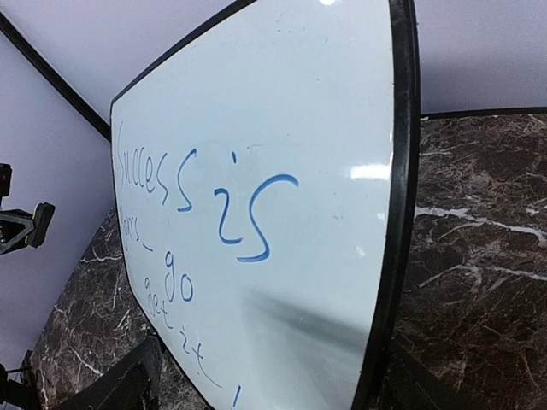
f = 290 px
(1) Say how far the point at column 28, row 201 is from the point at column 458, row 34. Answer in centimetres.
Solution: 100.2 centimetres
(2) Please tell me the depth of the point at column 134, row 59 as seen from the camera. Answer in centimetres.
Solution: 51.4 centimetres
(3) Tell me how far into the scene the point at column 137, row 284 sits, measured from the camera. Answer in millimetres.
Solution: 356 millimetres
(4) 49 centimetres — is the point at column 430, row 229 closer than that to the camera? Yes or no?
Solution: yes
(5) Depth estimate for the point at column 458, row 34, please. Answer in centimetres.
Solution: 24.5 centimetres
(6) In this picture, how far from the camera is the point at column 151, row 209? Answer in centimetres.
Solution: 23.9 centimetres
